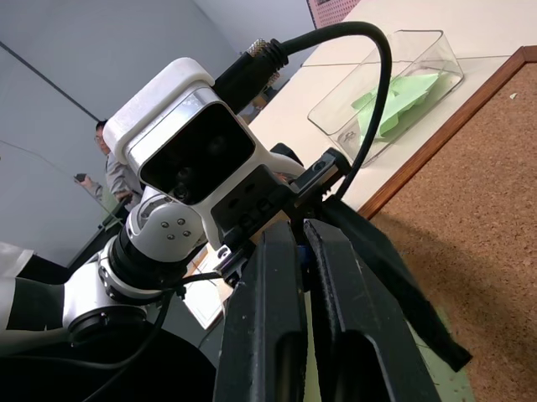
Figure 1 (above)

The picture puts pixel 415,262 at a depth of 9.0 inches.
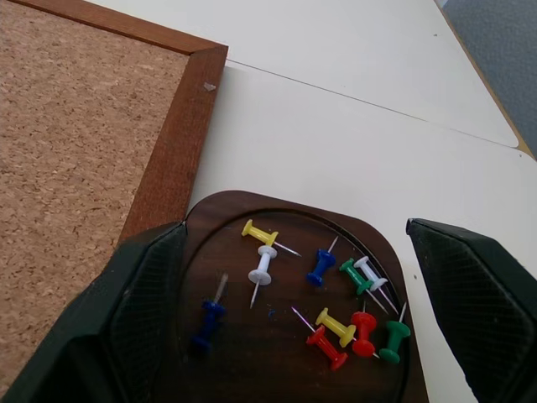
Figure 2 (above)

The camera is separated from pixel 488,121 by 11.3 inches.
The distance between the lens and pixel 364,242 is 5.9 inches.
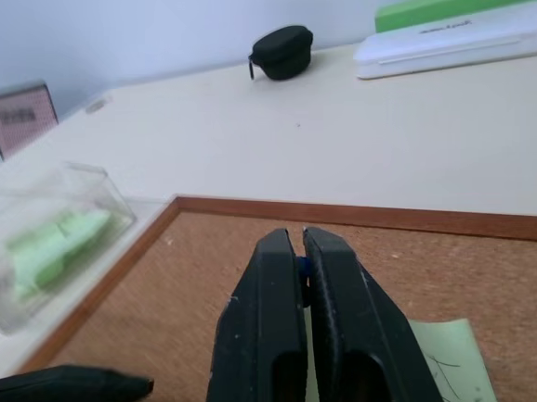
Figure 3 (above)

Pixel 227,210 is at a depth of 11.5 inches.
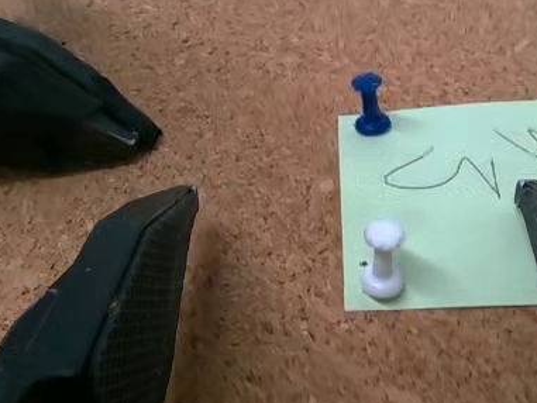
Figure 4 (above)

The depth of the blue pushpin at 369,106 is 4.7 inches.
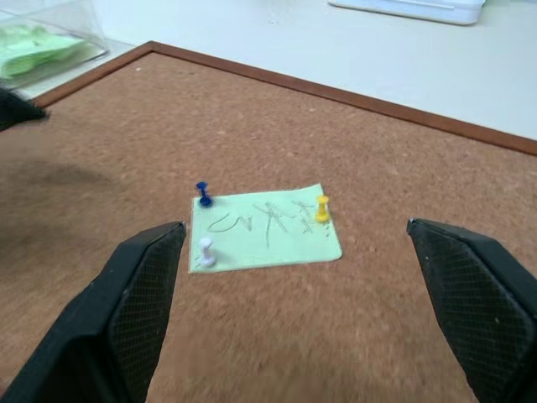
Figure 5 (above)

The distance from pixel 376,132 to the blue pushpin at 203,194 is 5.3 inches.
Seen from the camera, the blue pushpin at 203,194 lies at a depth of 7.2 inches.
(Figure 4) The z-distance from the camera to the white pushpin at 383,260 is 3.7 inches.
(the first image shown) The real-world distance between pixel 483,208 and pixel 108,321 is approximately 11.8 inches.
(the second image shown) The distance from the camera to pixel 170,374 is 3.7 inches.
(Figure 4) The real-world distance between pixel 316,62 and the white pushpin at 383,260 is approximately 2.6 inches.
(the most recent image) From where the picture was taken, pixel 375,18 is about 16.8 inches away.
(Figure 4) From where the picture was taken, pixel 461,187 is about 4.4 inches away.
